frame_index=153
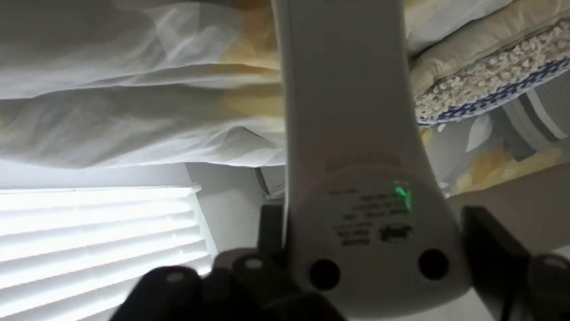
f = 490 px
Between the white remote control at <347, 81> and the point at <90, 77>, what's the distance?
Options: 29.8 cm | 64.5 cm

29.8 cm

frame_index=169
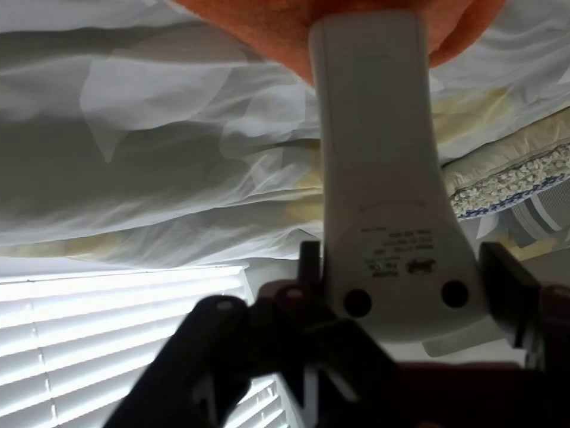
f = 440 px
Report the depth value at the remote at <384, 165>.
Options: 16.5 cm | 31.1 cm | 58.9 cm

16.5 cm

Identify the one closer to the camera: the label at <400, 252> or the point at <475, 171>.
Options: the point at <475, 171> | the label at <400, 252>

the label at <400, 252>

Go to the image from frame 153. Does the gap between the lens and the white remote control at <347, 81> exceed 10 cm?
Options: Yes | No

Yes

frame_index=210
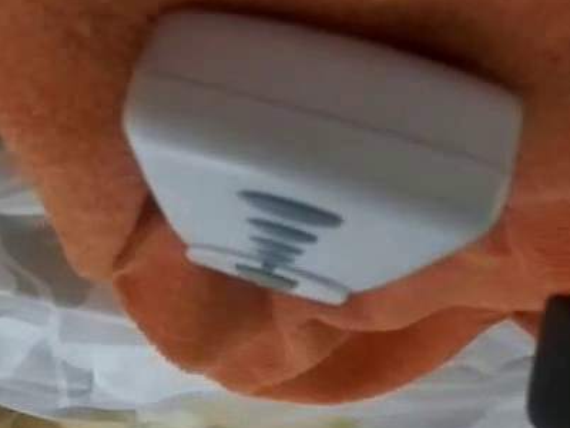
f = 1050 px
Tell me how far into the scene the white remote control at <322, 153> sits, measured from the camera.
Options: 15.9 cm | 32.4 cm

15.9 cm

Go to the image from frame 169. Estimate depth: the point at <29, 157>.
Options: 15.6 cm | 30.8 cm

30.8 cm

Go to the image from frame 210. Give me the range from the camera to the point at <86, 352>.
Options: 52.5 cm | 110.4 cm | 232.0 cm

52.5 cm

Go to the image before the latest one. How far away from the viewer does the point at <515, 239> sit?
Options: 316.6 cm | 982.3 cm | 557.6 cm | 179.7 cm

179.7 cm

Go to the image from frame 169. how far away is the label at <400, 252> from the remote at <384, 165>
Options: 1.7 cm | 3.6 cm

3.6 cm

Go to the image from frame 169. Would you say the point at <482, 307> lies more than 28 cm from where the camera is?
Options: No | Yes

No

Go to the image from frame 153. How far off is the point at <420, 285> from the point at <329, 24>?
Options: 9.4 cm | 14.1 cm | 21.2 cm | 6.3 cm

9.4 cm

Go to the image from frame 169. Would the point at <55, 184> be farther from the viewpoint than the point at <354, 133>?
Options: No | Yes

Yes

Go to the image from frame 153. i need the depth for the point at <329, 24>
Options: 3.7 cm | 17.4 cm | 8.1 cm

17.4 cm

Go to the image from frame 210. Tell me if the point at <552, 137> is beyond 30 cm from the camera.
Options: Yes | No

No

